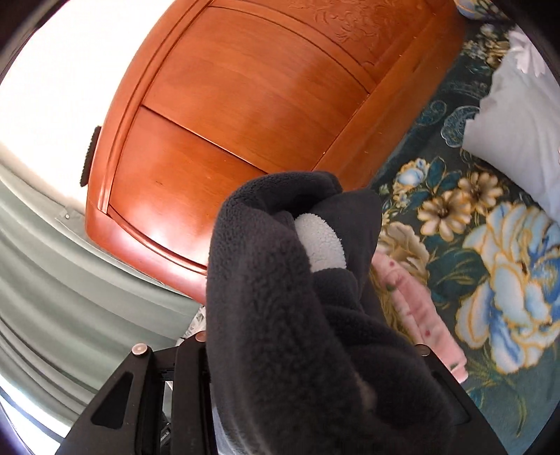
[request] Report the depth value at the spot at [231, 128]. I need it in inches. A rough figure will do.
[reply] 14 in.
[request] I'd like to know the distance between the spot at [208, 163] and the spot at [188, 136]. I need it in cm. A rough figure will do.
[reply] 7 cm.
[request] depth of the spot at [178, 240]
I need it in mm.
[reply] 462 mm.
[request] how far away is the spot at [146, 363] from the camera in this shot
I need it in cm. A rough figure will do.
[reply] 6 cm.
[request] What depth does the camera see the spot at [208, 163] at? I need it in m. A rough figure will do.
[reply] 0.38 m.
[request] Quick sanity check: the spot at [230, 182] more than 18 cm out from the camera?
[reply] Yes.
